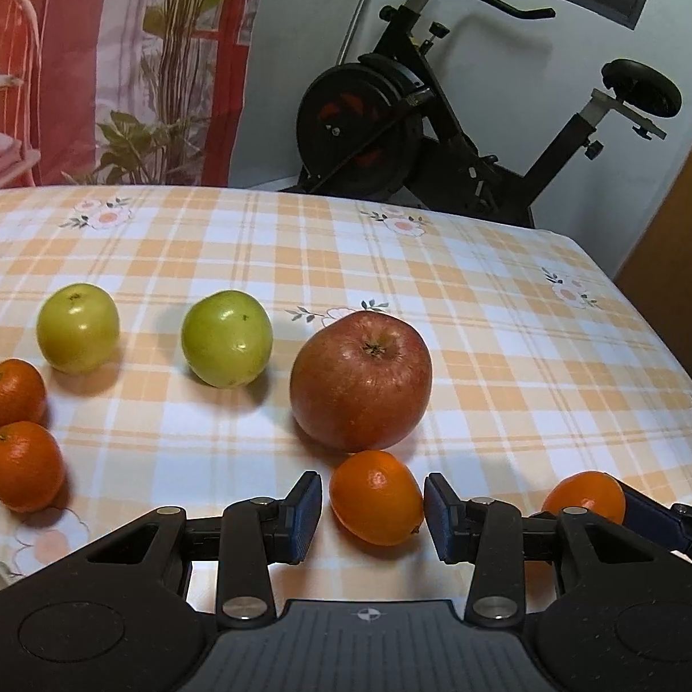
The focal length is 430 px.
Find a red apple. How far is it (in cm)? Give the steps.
Position in the image: (361, 380)
Edge pixels: (347, 451), (374, 312)
Span in the image = √((374 - 347)² + (451 - 312)²) = 142 px
Real span ≈ 6.2 cm
Depth = focal length × real span / span in the image = 430 × 6.2 / 142 = 18.8 cm
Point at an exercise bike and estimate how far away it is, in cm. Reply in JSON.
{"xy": [361, 141], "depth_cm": 113.3}
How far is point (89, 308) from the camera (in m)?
0.172
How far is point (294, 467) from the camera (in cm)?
19.2
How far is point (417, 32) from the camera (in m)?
0.909
